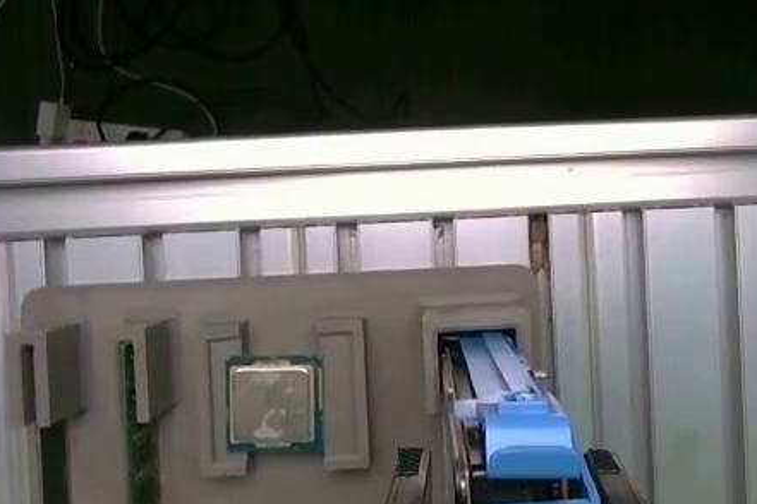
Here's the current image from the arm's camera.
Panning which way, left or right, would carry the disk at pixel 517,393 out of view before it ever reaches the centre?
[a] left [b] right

[a] left

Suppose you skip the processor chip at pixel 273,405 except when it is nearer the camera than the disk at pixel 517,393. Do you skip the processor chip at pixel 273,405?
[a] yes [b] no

[a] yes

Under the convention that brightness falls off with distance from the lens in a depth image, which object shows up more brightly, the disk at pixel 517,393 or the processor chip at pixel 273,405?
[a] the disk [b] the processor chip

[a] the disk

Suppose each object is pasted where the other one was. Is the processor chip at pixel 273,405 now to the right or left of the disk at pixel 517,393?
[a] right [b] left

[a] right

